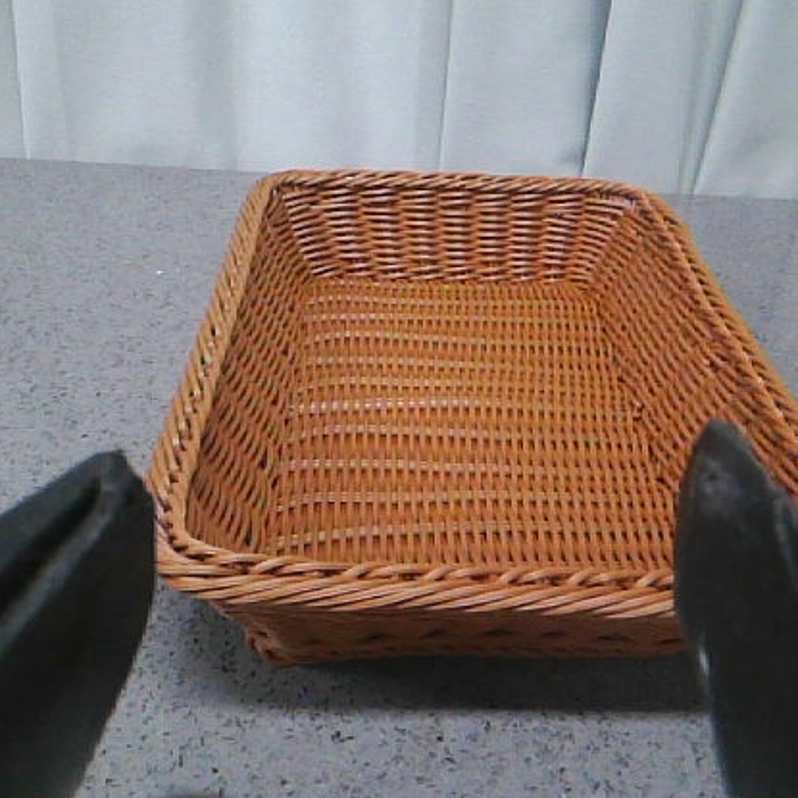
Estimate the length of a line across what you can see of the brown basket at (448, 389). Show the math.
Real span ≈ 24.2 cm
Edges: (168, 419), (797, 406)
Span in pixels = √((797 - 168)² + (419 - 406)²) = 629 px
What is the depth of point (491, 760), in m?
0.303
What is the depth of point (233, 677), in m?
0.323
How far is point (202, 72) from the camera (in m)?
0.701
